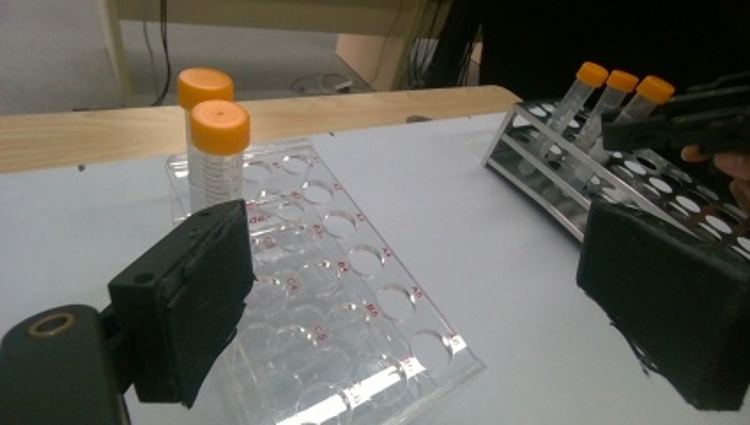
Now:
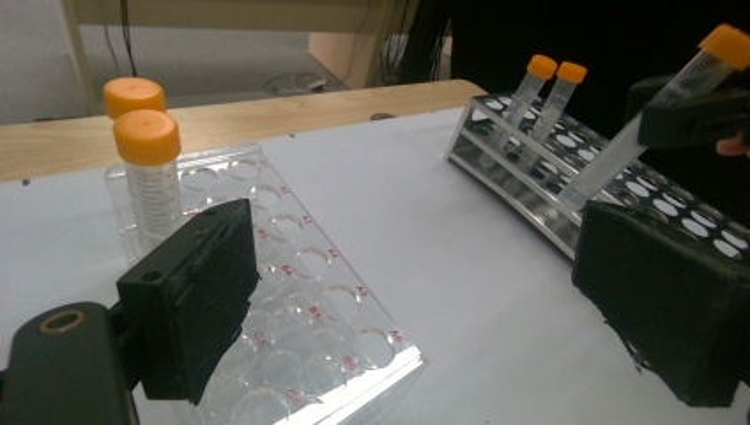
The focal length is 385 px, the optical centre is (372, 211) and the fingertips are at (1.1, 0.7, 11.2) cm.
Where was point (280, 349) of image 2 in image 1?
[336, 345]
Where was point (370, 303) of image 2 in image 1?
[425, 304]
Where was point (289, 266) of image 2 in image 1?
[344, 263]
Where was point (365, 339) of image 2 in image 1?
[421, 340]
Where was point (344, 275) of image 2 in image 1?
[398, 274]
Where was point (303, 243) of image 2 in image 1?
[356, 240]
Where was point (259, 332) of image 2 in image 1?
[319, 326]
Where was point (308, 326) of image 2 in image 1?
[365, 324]
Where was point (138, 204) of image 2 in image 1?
[202, 193]
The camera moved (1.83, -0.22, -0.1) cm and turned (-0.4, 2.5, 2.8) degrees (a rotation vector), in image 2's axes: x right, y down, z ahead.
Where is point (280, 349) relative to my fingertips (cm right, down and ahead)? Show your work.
Match in image 1: (336, 345)
Lens distortion: small
Without the rotation = (336, 345) rotated by (0.4, -2.5, -2.8) degrees = (326, 345)
Shift in x = 326 - 280 = 46 px
Pixels from centre = 326 - 372 = -46 px
Depth = (focal length * move right - pixels from centre * move ahead) / shift = (385 * 1.83 - (-46) * (-0.1)) / 46 = (704.55 - 4.6) / 46 = 699.95 / 46 = 15.2 cm
Right of the camera = (x - centre x) * depth / focal length = (280 - 372) * 15.2 / 385 = -3.6 cm
Down from the camera = (y - centre y) * depth / focal length = (349 - 211) * 15.2 / 385 = 5.4 cm
Offset = (right, down, depth) - fingertips = (-3.6, 5.4, 15.2) - (1.1, 0.7, 11.2) = (-4.7, 4.7, 4.0) cm
Would closing now pinch that exact spot? no
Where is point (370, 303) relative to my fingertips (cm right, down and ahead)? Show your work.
Match in image 1: (425, 304)
Lens distortion: small
Without the rotation = (425, 304) rotated by (0.4, -2.5, -2.8) degrees = (412, 298)
Shift in x = 412 - 370 = 42 px
Pixels from centre = 412 - 372 = 40 px
Depth = (focal length * move right - pixels from centre * move ahead) / shift = (385 * 1.83 - 40 * (-0.1)) / 42 = (704.55 - (-4)) / 42 = 708.55 / 42 = 16.9 cm
Right of the camera = (x - centre x) * depth / focal length = (370 - 372) * 16.9 / 385 = -0.1 cm
Down from the camera = (y - centre y) * depth / focal length = (303 - 211) * 16.9 / 385 = 4.0 cm
Offset = (right, down, depth) - fingertips = (-0.1, 4.0, 16.9) - (1.1, 0.7, 11.2) = (-1.2, 3.3, 5.7) cm
Would closing now pinch that exact spot? no
